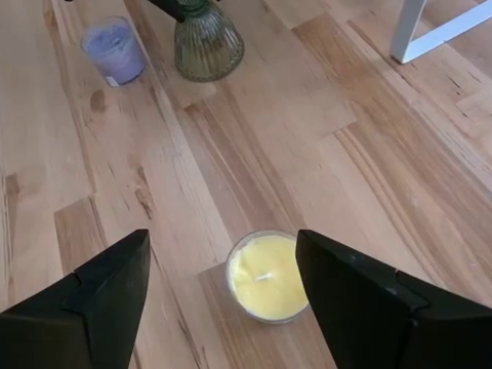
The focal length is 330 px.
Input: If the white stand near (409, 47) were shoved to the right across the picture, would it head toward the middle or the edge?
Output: the edge
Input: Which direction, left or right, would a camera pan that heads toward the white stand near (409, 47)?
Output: right
